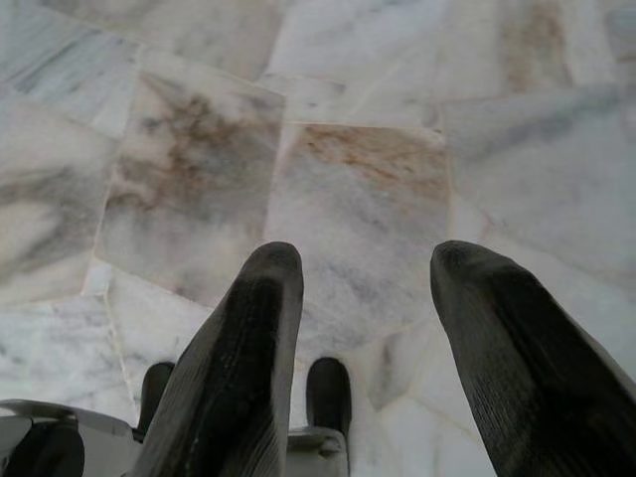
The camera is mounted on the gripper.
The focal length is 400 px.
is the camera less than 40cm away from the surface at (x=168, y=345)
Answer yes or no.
No.
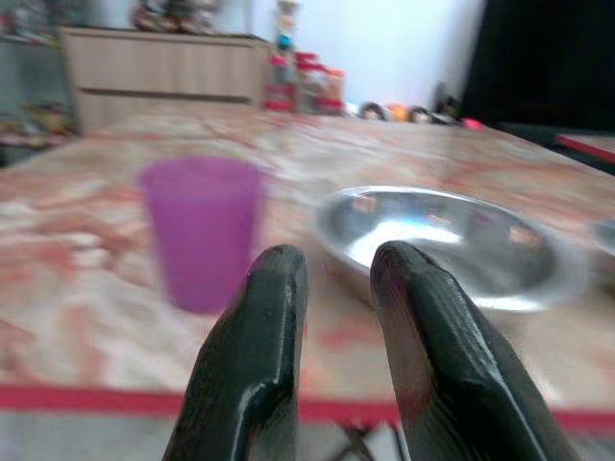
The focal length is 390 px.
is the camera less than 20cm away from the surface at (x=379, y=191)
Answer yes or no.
No.
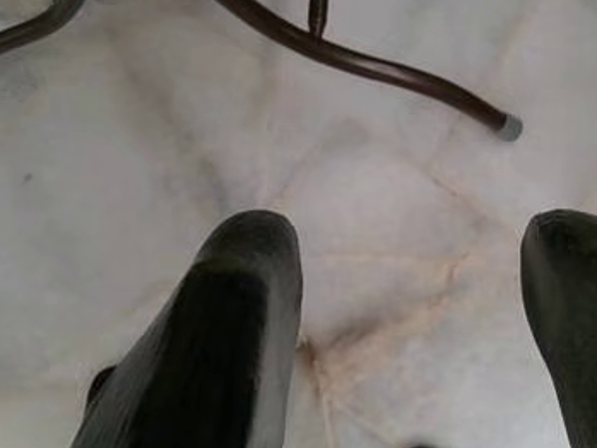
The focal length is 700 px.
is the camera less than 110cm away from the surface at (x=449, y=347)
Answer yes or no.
Yes.
